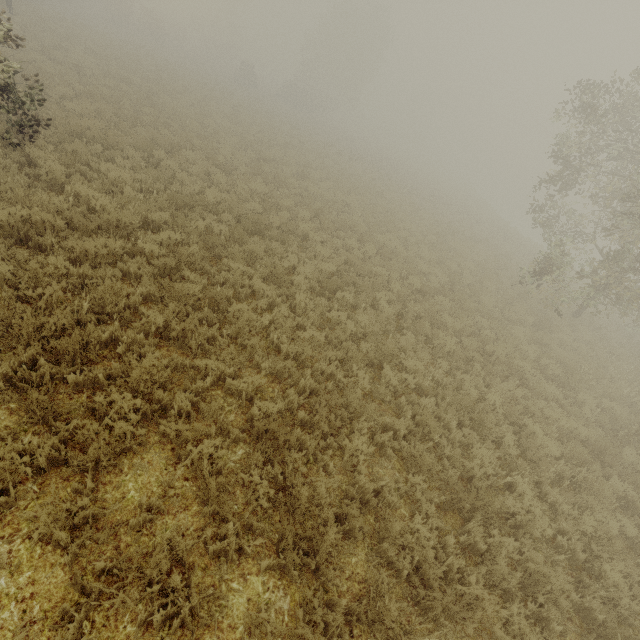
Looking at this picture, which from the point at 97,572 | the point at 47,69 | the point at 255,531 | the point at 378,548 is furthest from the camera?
the point at 47,69

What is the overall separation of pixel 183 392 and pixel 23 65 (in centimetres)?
1725

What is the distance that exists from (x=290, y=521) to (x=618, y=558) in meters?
5.79

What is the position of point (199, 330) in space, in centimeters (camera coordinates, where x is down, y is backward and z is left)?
(19, -571, 215)

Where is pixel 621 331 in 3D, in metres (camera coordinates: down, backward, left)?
(0.60, -16.70, -15.74)

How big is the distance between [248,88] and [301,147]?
2528 centimetres

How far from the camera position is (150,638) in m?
3.05

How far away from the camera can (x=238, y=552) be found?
3830 millimetres

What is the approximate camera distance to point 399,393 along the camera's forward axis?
6.88 m

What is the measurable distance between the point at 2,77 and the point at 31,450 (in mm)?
8764

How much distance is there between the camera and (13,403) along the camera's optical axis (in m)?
4.11

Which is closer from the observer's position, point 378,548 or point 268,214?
point 378,548

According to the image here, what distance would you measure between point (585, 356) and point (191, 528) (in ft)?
49.1

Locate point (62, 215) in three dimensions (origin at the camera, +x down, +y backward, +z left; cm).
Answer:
(-225, -689, 554)

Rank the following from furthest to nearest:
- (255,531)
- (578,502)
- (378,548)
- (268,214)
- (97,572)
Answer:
1. (268,214)
2. (578,502)
3. (378,548)
4. (255,531)
5. (97,572)

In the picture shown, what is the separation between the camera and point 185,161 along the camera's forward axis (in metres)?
11.8

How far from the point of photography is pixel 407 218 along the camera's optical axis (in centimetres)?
1845

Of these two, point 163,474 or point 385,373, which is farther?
point 385,373

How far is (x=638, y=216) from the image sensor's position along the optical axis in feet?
37.3

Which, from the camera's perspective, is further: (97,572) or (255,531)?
(255,531)

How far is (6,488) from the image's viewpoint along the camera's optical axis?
3.36 m

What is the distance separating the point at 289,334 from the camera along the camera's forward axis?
6.73 m
